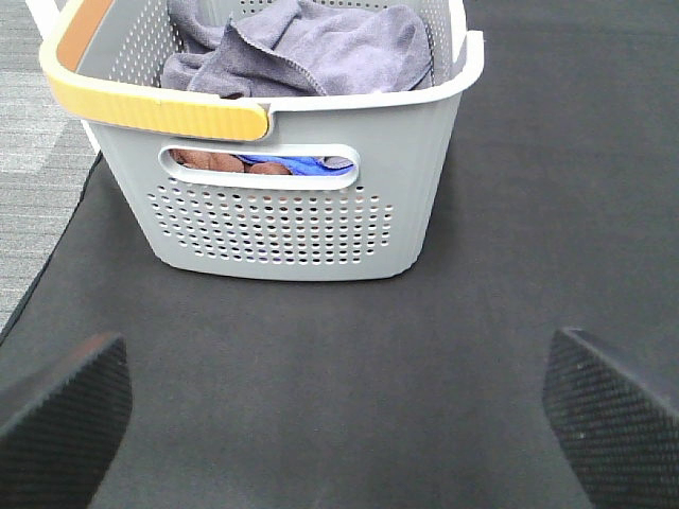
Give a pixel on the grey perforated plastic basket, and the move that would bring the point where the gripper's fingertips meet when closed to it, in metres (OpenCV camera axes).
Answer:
[286, 228], offset (-0.035, -0.034, 0.246)

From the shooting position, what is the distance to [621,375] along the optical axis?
0.10 meters

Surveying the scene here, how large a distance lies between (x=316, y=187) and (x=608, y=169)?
341mm

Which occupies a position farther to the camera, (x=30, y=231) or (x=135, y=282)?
(x=30, y=231)

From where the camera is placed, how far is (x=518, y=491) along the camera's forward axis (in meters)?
0.33

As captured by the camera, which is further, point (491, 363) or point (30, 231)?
point (30, 231)

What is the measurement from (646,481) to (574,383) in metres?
0.02

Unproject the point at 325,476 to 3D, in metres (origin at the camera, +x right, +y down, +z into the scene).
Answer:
(-0.008, 0.157, 0.337)

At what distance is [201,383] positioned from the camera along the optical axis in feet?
1.24

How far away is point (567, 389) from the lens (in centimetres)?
11.2

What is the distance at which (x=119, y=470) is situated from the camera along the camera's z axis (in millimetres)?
339

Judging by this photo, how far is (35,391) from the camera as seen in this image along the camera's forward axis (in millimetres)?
89

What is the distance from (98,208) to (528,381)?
394 mm

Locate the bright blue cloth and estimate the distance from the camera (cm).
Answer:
(302, 164), 43.0 cm

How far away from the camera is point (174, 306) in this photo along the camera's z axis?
1.367 feet

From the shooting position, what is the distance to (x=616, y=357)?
10.2cm

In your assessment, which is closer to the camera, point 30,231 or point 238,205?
point 238,205

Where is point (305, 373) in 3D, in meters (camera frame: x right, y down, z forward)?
(-0.024, 0.104, 0.382)

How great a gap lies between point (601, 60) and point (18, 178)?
1441mm

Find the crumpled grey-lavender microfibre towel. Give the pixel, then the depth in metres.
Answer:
[318, 48], 0.512 metres
